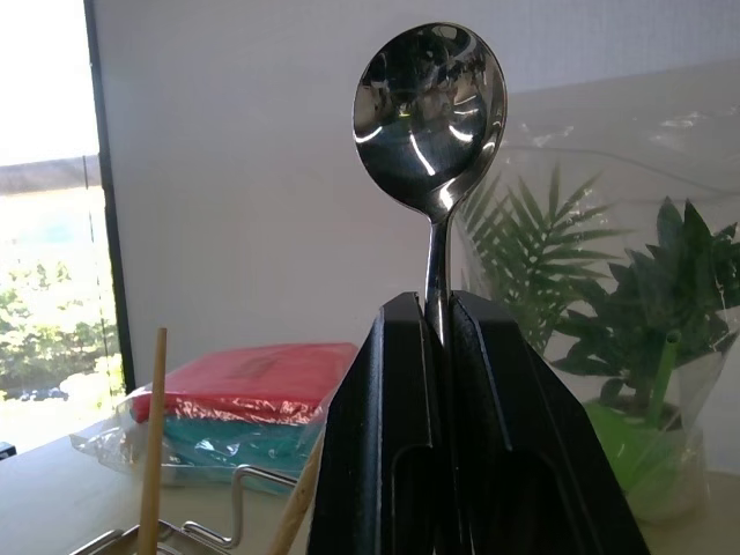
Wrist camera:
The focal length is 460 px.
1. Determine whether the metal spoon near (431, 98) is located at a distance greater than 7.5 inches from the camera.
no
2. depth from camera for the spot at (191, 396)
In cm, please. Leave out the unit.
45
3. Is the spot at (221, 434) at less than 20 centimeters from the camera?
no
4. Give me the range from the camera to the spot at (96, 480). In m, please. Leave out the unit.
0.48
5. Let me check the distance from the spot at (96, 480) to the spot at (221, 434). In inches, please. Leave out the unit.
7
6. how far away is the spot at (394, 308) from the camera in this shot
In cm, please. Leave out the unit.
8
